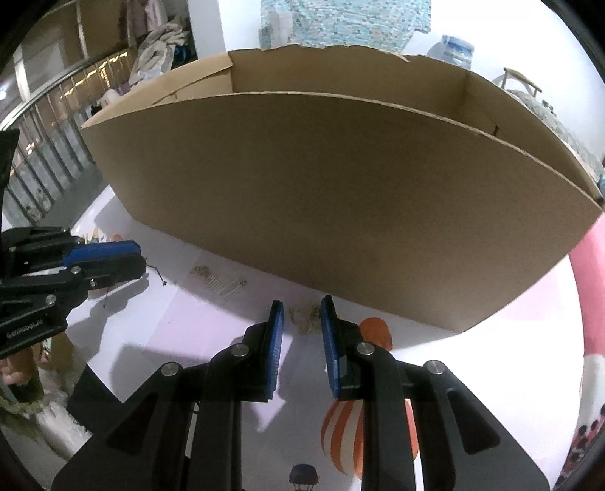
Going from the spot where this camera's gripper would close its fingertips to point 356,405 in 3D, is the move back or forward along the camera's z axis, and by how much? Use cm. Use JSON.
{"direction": "back", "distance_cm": 3.4}

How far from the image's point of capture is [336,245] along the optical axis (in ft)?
0.292

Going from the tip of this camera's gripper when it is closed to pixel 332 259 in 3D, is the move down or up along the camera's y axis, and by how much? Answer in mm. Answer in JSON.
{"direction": "up", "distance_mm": 33}

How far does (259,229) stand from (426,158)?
2.96 inches

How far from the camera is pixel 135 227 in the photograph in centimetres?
18.2

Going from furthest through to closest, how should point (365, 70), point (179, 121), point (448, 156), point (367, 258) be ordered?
point (365, 70) > point (367, 258) > point (179, 121) > point (448, 156)

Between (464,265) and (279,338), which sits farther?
(279,338)

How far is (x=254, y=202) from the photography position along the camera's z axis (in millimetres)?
86

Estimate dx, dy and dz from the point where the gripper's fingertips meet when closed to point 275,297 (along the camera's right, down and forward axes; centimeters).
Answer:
(-1.6, -0.8, 0.6)

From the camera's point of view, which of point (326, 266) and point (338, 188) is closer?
point (338, 188)

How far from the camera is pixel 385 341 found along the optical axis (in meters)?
0.114

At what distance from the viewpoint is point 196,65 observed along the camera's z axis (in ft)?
0.585

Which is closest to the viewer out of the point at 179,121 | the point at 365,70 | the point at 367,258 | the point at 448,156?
the point at 448,156

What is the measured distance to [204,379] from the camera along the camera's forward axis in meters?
0.062

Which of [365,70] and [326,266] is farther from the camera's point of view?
[365,70]

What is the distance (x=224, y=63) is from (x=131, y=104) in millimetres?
137

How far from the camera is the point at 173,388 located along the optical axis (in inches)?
2.18

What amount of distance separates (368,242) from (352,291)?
0.046m

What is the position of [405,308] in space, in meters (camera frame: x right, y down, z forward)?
(0.056, 0.031, 0.111)

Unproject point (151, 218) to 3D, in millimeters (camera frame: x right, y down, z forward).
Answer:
(-117, -25, 156)

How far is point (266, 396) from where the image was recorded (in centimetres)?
6.5

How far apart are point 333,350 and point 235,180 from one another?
2.78 inches

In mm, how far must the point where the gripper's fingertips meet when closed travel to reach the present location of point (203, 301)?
62

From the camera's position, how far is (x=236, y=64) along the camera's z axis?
217 mm

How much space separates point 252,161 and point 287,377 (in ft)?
0.335

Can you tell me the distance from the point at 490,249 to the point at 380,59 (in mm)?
222

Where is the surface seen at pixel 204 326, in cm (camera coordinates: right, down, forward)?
(-5.7, 4.6, 12.6)
